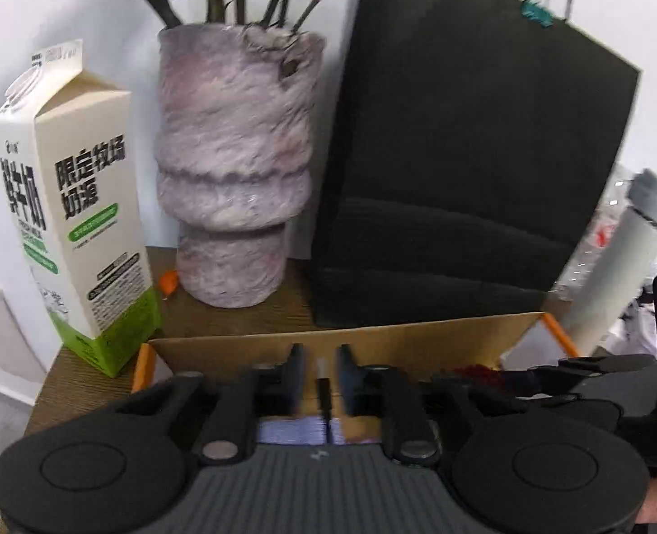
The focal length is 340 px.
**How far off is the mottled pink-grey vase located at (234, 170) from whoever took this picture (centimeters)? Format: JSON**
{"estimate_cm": 21.3}

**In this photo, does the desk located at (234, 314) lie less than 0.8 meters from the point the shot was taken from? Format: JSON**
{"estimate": true}

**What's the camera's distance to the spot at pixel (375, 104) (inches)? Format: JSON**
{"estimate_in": 8.2}

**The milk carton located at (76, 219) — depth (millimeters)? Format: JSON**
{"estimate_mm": 152}

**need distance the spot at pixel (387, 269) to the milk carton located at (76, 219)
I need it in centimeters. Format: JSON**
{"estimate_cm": 24.1}

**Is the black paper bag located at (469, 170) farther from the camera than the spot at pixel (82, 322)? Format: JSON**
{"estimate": true}

